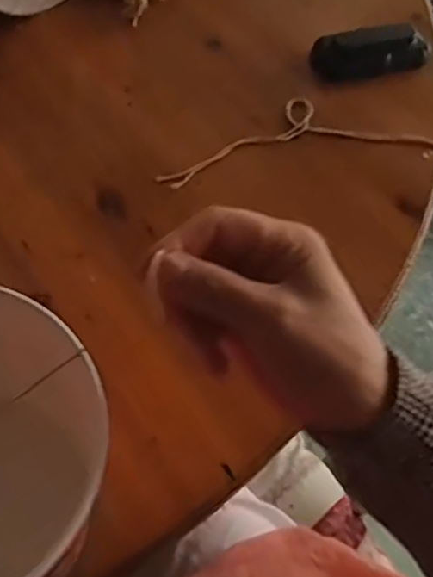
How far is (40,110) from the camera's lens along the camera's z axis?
574 mm

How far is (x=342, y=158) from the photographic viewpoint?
56.5cm

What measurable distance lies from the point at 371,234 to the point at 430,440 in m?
0.274

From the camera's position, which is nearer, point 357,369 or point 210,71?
point 357,369

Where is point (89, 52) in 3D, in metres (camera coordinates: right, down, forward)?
(-0.130, -0.240, 0.624)

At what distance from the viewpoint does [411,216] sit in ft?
1.792

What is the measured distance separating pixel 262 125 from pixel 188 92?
0.081 meters

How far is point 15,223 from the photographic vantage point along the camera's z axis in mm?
507

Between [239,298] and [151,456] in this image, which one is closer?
[239,298]

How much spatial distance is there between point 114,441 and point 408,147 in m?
0.363

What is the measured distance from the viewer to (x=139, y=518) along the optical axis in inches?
15.49

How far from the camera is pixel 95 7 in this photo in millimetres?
658

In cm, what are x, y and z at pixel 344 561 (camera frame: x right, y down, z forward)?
(9.8, 21.6, 52.8)

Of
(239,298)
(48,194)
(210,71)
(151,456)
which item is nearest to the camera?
(239,298)

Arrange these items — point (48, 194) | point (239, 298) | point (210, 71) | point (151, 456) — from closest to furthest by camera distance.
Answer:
point (239, 298), point (151, 456), point (48, 194), point (210, 71)

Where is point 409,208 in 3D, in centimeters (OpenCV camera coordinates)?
(15.7, -6.7, 55.0)

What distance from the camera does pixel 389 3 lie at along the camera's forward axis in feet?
2.295

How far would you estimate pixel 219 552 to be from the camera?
560 millimetres

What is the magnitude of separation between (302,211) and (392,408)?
0.282 m

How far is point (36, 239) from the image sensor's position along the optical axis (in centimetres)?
50.0

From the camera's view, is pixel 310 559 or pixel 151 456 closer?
pixel 151 456

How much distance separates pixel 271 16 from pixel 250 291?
510mm

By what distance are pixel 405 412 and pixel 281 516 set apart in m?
0.386
